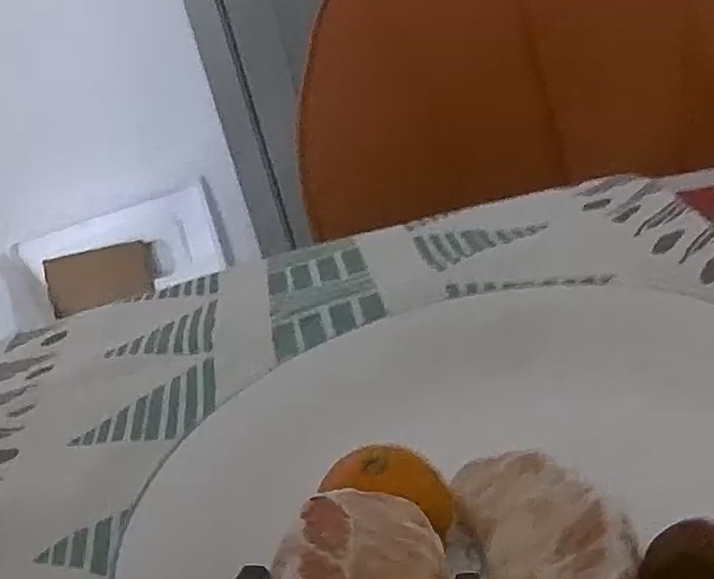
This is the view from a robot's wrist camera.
Which is nearer in depth, the dark brown fruit located at (694,559) or the white plate located at (559,373)? Return JSON.
Answer: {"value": "dark brown fruit"}
Am I right that the point at (41,488) is closer to the camera than the point at (576,481), or not? Return JSON.
Answer: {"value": false}
Depth of the point at (130,81) from the viewer (cm)? Round it. Return JSON.
Answer: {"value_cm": 160}
Tell me the distance between the camera and the point at (351,287). Report lengths in cm. Round it. Return JSON.
Answer: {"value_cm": 42}
